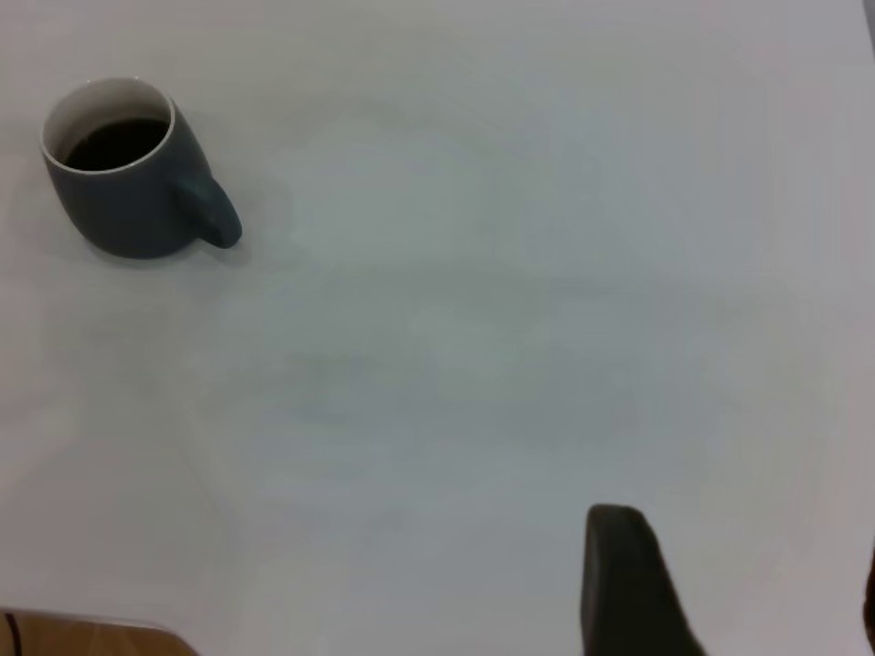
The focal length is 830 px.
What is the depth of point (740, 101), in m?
0.665
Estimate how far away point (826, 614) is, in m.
0.476
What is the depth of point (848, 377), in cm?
54.9
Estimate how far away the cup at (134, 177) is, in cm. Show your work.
Actual size ~ 9.5 cm
Edges: (68, 213), (197, 143)
Apparent size = sqrt((197 - 68)**2 + (213 - 143)**2) = 147 px
Depth = focal length * actual size / apparent size = 830 * 9.5 / 147 = 53.6 cm
